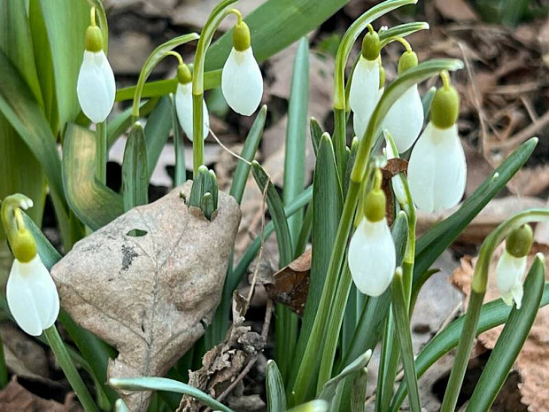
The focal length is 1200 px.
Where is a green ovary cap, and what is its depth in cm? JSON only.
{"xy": [445, 107], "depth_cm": 25.4}
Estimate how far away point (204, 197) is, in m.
0.331
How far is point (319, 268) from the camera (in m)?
0.324
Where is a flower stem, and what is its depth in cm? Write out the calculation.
Position in the image: (197, 132)
Edge pixels: (195, 175), (197, 94)
Span in pixels = sqrt((197 - 195)^2 + (175 - 94)^2) = 81 px
Actual span: about 2.2 cm
Depth = focal length * actual span / span in pixels = 1200 * 2.2 / 81 = 32.6 cm
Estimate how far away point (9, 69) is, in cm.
36.6
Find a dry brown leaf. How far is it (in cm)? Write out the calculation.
Position in the image: (291, 283)
Edge pixels: (282, 304), (309, 249)
Span in pixels = sqrt((309 - 282)^2 + (304 - 249)^2) = 61 px
Actual span: about 1.8 cm
Depth = focal length * actual span / span in pixels = 1200 * 1.8 / 61 = 35.4 cm
